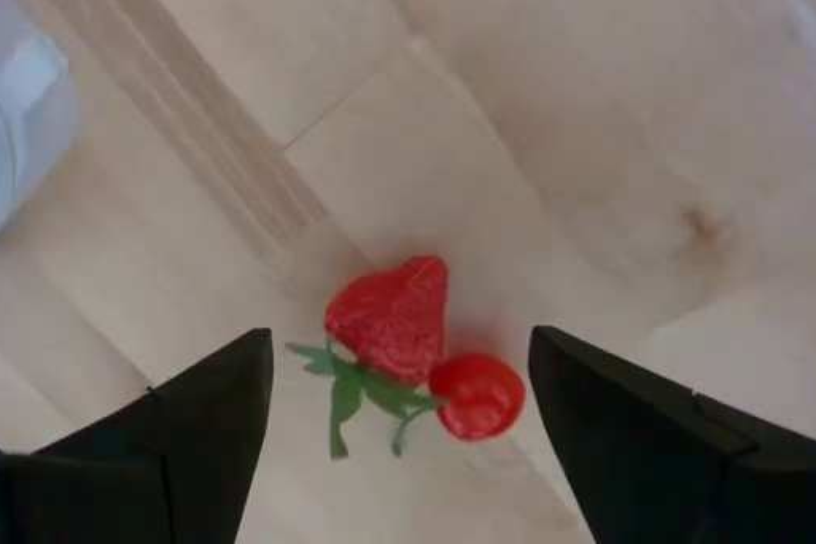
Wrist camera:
<question>does the gripper's pointing line pass within 5 centimetres of the small red berry at (477, 393)
a. Yes
b. No</question>
<answer>a</answer>
<question>How far off are the gripper fingertips from the red strawberry at (390, 317)?</question>
<answer>2.1 centimetres</answer>
<question>Compute the distance along the gripper's forward axis from the finger tips to the small red berry at (477, 393).
a. 1.2 centimetres
b. 0.6 centimetres
c. 2.5 centimetres</question>
<answer>c</answer>
